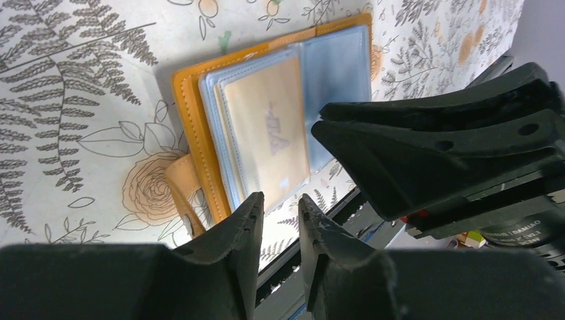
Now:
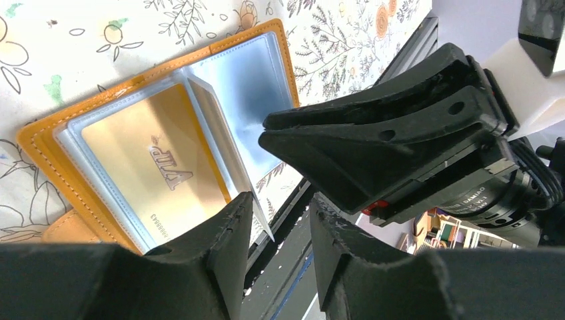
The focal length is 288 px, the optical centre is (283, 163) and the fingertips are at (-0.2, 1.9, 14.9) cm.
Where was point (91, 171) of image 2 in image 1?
[217, 123]
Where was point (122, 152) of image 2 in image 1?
[247, 110]
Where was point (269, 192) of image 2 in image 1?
[337, 181]
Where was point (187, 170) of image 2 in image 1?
[286, 139]
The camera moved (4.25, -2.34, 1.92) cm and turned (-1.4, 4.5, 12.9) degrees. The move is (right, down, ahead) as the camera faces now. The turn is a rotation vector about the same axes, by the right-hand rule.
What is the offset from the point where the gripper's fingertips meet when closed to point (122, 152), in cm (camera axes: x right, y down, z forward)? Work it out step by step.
In image 1: (247, 110)
Lens distortion: small
With the camera's turn undone = (247, 110) rotated by (1.4, -4.5, -12.9) degrees = (212, 114)
Shift in x = 212 - 122 = 90 px
Pixels from centre = 212 - 283 = -71 px
Depth = (focal length * move right - pixels from centre * move ahead) / shift = (288 * 4.25 - (-71) * 1.92) / 90 = (1224 - (-136.32)) / 90 = 1360.32 / 90 = 15.1 cm
Right of the camera = (x - centre x) * depth / focal length = (122 - 283) * 15.1 / 288 = -8.4 cm
Down from the camera = (y - centre y) * depth / focal length = (152 - 163) * 15.1 / 288 = -0.6 cm
Offset = (right, down, depth) - fingertips = (-8.4, -0.6, 15.1) - (-0.2, 1.9, 14.9) = (-8.2, -2.5, 0.2) cm
If I closed now, would that point be between the fingertips? no
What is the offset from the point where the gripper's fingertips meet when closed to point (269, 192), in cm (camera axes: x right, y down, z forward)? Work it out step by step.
In image 1: (337, 181)
Lens distortion: small
With the camera's turn undone = (337, 181) rotated by (1.4, -4.5, -12.9) degrees = (316, 164)
Shift in x = 316 - 269 = 47 px
Pixels from centre = 316 - 283 = 33 px
Depth = (focal length * move right - pixels from centre * move ahead) / shift = (288 * 4.25 - 33 * 1.92) / 47 = (1224 - 63.36) / 47 = 1160.64 / 47 = 24.7 cm
Right of the camera = (x - centre x) * depth / focal length = (269 - 283) * 24.7 / 288 = -1.2 cm
Down from the camera = (y - centre y) * depth / focal length = (192 - 163) * 24.7 / 288 = 2.5 cm
Offset = (right, down, depth) - fingertips = (-1.2, 2.5, 24.7) - (-0.2, 1.9, 14.9) = (-1.0, 0.6, 9.8) cm
If I closed now, would that point be between the fingertips? no
